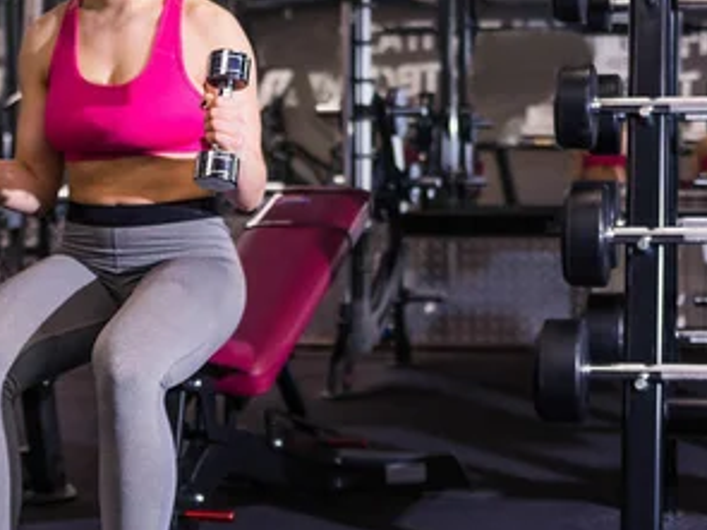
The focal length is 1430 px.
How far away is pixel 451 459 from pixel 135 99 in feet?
5.22

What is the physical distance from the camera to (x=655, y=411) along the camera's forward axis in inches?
102

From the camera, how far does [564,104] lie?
8.36 feet

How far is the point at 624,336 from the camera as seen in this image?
2.66 m

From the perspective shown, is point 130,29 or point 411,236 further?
point 411,236

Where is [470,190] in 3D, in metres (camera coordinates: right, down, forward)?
(0.60, -0.38, 7.23)

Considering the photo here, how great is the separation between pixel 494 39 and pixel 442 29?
0.59 m

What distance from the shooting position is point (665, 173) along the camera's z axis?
2620 millimetres

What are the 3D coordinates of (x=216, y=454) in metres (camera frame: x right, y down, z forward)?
(-0.27, 0.38, 2.88)

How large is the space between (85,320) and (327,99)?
5216 millimetres

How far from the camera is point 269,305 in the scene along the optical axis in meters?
3.05

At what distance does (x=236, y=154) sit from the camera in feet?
6.84

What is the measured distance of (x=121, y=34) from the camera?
7.76ft

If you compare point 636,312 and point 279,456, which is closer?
point 636,312

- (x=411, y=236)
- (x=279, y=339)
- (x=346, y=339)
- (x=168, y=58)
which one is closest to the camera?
(x=168, y=58)

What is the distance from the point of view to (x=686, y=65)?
773 cm

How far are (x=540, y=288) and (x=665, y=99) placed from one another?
4175mm

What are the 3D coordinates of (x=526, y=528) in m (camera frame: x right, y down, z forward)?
(0.38, 0.59, 3.17)

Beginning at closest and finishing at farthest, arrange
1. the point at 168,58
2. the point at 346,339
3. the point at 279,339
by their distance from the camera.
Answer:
1. the point at 168,58
2. the point at 279,339
3. the point at 346,339

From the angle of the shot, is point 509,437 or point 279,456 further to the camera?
point 509,437

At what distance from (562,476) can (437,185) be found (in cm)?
258

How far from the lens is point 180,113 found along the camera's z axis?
231cm

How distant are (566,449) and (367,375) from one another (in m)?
1.85
